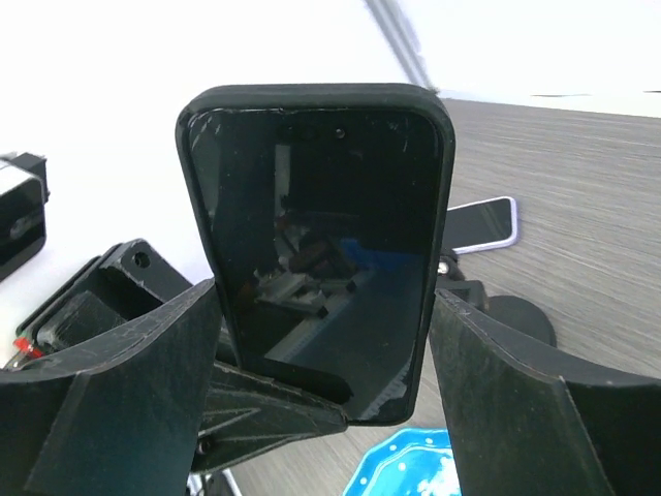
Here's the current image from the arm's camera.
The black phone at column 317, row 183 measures 7.2cm across.
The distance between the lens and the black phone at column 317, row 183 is 10.7cm.
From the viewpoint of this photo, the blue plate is 43.0cm away.
